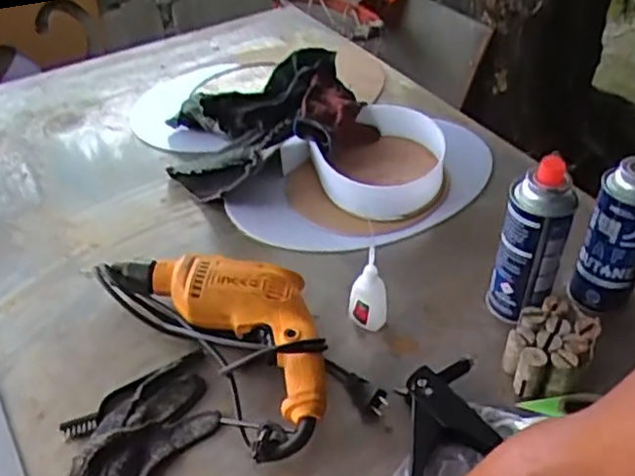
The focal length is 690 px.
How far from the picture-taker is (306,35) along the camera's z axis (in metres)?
1.230

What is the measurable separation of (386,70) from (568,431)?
861 mm

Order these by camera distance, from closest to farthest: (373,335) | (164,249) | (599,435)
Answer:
(599,435), (373,335), (164,249)

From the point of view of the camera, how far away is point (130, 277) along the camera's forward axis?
30.85 inches

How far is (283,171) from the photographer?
0.969 meters

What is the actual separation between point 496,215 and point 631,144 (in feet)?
4.114

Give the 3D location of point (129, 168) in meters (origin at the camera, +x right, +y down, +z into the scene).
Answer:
(-0.277, -0.103, 1.006)

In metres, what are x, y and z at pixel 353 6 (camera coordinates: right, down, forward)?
(0.093, -0.603, 1.814)

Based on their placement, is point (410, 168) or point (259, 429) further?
point (410, 168)

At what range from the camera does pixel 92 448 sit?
648 millimetres

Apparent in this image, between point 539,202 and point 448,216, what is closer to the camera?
point 539,202

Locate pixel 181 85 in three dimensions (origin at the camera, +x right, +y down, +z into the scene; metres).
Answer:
(-0.233, -0.263, 1.183)

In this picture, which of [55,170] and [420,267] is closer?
[420,267]

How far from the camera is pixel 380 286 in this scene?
770 millimetres

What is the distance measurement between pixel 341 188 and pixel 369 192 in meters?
0.043

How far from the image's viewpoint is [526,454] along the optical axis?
0.380 metres

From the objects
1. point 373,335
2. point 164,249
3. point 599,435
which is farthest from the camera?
point 164,249

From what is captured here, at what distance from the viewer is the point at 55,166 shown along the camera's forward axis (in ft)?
3.332

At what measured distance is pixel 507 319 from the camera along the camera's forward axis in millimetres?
792

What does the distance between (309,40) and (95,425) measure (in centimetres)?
79.2

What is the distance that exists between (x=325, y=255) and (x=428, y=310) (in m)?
0.153

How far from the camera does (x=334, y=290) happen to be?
856mm

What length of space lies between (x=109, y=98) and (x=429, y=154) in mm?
535
